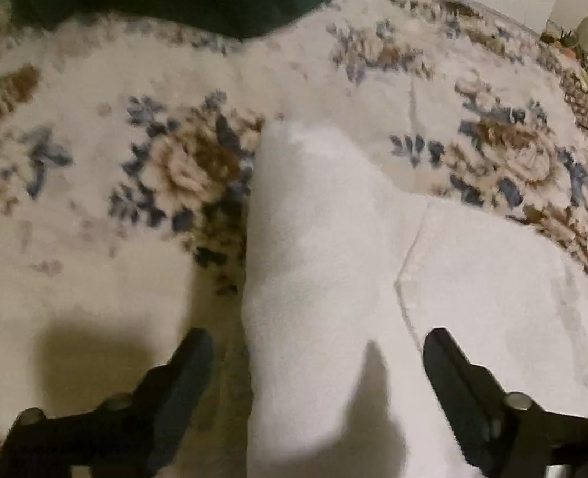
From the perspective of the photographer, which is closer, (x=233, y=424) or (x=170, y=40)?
(x=233, y=424)

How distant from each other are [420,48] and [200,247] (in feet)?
1.789

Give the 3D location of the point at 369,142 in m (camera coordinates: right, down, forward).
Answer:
(0.090, -0.116, 0.389)

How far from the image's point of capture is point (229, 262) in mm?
293

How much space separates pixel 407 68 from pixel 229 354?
1.655 feet

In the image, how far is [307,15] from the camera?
52.8cm

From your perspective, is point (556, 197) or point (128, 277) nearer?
point (128, 277)

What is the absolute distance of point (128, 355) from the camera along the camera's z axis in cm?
24.3

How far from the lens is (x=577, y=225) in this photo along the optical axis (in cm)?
38.0

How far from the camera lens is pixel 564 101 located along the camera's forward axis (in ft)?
1.891

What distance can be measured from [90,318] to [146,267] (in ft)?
0.227

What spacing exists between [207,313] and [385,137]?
0.956ft

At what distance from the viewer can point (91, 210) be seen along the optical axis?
0.297 m

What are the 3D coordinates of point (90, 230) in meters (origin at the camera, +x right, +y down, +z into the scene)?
(-0.197, -0.008, 0.288)

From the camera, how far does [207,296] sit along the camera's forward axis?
0.276 meters

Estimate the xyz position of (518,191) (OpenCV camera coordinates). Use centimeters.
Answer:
(30.4, -6.5, 39.1)

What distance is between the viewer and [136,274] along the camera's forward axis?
0.906 feet

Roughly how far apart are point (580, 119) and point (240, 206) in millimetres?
795

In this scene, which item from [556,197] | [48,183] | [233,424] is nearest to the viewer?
[233,424]

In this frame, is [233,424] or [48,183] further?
[48,183]

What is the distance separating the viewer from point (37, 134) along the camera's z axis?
0.333 meters

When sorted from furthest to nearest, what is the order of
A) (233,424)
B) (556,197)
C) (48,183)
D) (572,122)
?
(572,122), (556,197), (48,183), (233,424)

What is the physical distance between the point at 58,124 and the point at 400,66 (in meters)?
0.519
